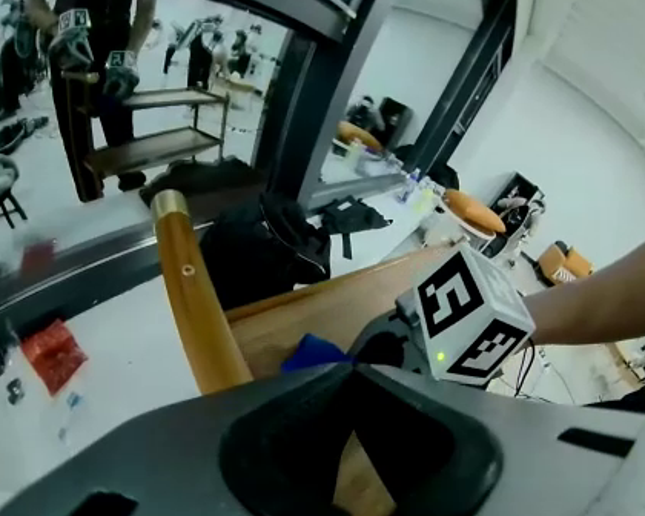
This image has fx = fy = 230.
Seen from the camera, point x=447, y=271 lies at a depth of 16.3 centimeters.
Along the camera's viewing axis, point x=482, y=372 is 14.0 centimeters out.
Compared with point x=409, y=320, point x=493, y=160 is farther from the lens by 238.0 centimeters.
The estimated depth of point x=499, y=315 from the camera is 11.6 centimeters.
Point x=498, y=181 has a depth from the camera of 266.2 centimeters.
